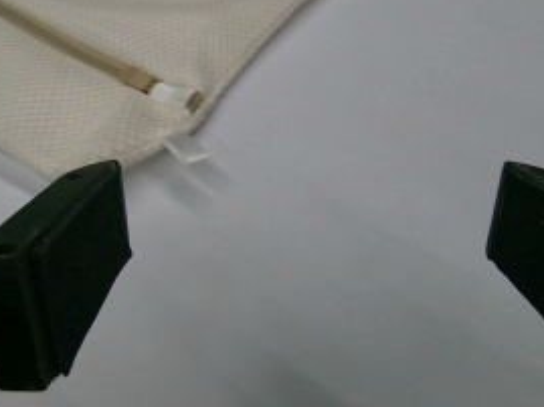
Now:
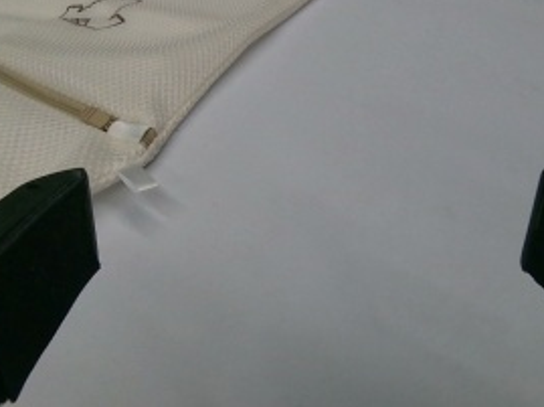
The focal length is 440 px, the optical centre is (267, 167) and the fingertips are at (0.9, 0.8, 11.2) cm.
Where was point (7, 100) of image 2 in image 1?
[40, 56]
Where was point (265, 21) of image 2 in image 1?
out of view
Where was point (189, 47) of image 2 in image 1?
[236, 4]
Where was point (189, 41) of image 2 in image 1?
out of view
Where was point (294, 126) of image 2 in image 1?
[350, 95]
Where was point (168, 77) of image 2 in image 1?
[215, 37]
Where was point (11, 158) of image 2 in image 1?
[46, 120]
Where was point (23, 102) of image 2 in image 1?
[58, 58]
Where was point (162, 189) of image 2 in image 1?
[211, 160]
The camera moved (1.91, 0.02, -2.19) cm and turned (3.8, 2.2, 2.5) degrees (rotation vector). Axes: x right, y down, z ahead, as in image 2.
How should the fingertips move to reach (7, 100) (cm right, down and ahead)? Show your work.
In image 1: (40, 56)
Lens distortion: small, but the point shifts too little to triangulate reliably
Depth by eye ≈ 25.2 cm
Right of the camera = (x - centre x) × depth / focal length = (7 - 267) × 25.2 / 440 = -14.9 cm
Down from the camera = (y - centre y) × depth / focal length = (100 - 167) × 25.2 / 440 = -3.8 cm
Offset = (right, down, depth) - fingertips = (-14.9, -3.8, 25.2) - (0.9, 0.8, 11.2) = (-15.8, -4.6, 14.0) cm
Would closing now pinch that exact spot? no
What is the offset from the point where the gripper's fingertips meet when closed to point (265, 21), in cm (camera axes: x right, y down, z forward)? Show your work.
In image 1: out of view, so can't triangulate
Depth by eye ≈ 33.0 cm
Right of the camera = (x - centre x) × depth / focal length = (265 - 267) × 33.0 / 440 = -0.1 cm
Down from the camera = (y - centre y) × depth / focal length = (21 - 167) × 33.0 / 440 = -10.9 cm
Offset = (right, down, depth) - fingertips = (-0.1, -10.9, 33.0) - (0.9, 0.8, 11.2) = (-1.0, -11.7, 21.8) cm
Would closing now pinch that exact spot? no
